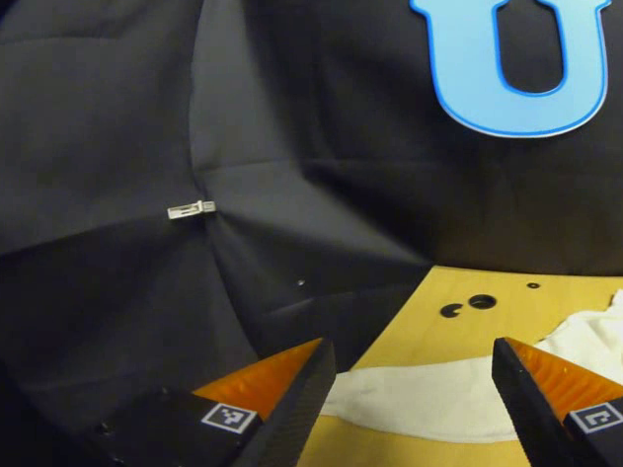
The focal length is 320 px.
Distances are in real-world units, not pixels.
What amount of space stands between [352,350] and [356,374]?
0.339 m

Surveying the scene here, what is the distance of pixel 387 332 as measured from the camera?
0.525 meters

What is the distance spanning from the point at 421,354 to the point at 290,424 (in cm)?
42.1

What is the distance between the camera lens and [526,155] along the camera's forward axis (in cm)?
42.3

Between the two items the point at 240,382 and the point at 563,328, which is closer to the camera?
the point at 240,382

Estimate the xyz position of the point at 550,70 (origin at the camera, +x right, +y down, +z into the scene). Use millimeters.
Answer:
(348, -288, 319)

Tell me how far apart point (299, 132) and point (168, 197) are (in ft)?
1.053

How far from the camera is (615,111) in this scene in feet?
0.923

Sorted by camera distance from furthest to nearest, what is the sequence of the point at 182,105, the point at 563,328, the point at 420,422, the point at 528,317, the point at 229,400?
the point at 182,105 > the point at 528,317 > the point at 563,328 > the point at 420,422 > the point at 229,400

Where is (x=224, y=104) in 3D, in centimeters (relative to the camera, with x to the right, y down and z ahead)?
(-20.6, -29.9, 61.5)

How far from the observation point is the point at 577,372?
0.080 m

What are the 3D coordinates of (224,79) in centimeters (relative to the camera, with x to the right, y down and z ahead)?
(-21.6, -36.0, 59.9)

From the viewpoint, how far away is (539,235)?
0.496 meters

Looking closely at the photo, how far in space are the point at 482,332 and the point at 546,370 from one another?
0.430 m

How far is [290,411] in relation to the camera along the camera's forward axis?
0.310ft

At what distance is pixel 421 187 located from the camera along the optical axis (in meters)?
0.583

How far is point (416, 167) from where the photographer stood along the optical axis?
56.4 cm

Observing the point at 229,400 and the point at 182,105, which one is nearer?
the point at 229,400

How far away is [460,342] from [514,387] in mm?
410

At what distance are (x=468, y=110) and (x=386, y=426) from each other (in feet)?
1.804

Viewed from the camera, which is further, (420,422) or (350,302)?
(350,302)

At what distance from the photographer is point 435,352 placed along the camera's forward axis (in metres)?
0.441

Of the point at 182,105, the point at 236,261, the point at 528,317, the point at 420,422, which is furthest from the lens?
the point at 236,261
